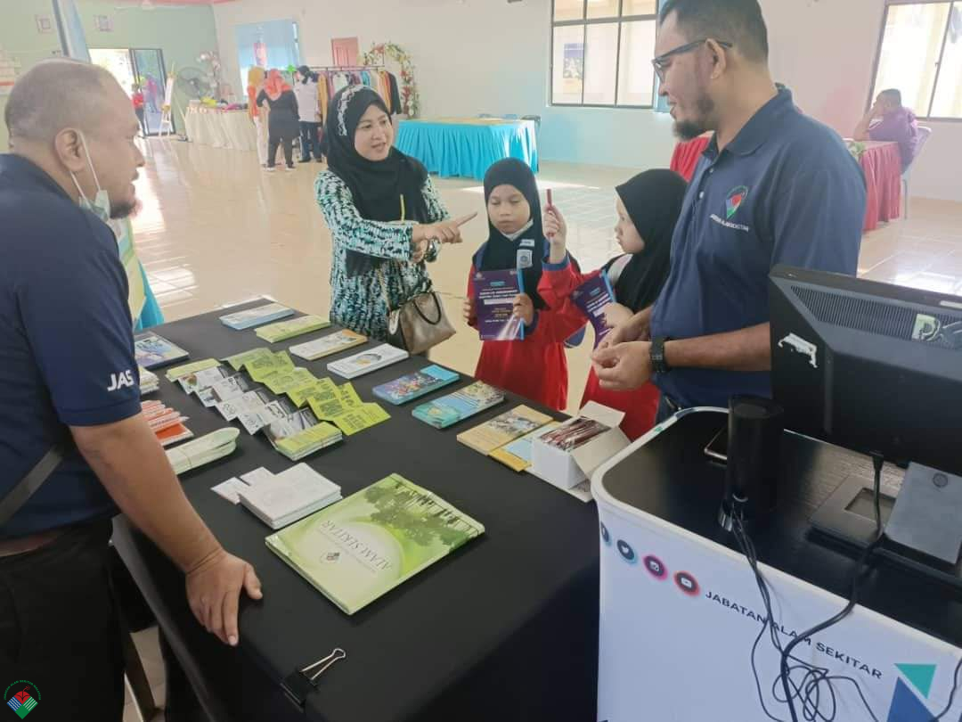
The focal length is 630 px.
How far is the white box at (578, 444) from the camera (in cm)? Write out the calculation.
Edge pixels: (609, 407), (547, 482)
Actual size ≈ 18.8 cm
Apparent size = √((609 − 547)² + (482 − 407)²) = 97 px
Depth = focal length × actual size / apparent size = 630 × 18.8 / 97 = 122.1 cm
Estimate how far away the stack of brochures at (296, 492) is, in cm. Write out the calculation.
Edge pixels: (239, 499), (341, 495)
Actual size ≈ 19.1 cm
Apparent size = √((341 − 239)² + (499 − 495)²) = 102 px
Depth = focal length × actual size / apparent size = 630 × 19.1 / 102 = 118.0 cm
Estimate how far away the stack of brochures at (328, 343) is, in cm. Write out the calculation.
Edge pixels: (296, 356), (361, 334)
Actual size ≈ 20.4 cm
Apparent size = √((361 − 296)² + (356 − 334)²) = 69 px
Depth = focal length × actual size / apparent size = 630 × 20.4 / 69 = 186.3 cm
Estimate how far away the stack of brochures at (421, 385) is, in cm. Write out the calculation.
Edge pixels: (380, 399), (452, 370)
Actual size ≈ 20.3 cm
Apparent size = √((452 − 380)² + (399 − 370)²) = 78 px
Depth = focal length × actual size / apparent size = 630 × 20.3 / 78 = 164.0 cm
